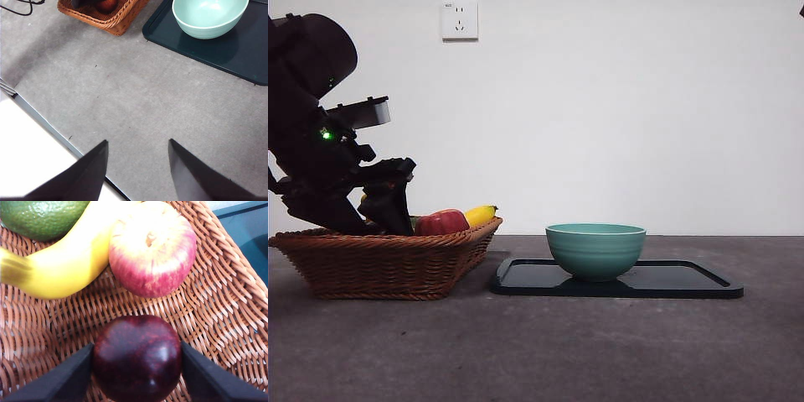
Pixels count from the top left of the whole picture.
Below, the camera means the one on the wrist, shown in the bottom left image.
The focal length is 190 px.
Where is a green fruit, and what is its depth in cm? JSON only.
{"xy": [42, 218], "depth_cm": 16.4}
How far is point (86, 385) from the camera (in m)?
0.11
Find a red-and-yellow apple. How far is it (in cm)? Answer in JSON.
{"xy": [152, 247], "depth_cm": 13.2}
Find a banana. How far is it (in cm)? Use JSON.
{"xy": [63, 264], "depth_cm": 13.3}
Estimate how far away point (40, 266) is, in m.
0.12
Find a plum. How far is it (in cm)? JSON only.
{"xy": [137, 358], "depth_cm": 10.0}
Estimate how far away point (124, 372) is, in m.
0.10
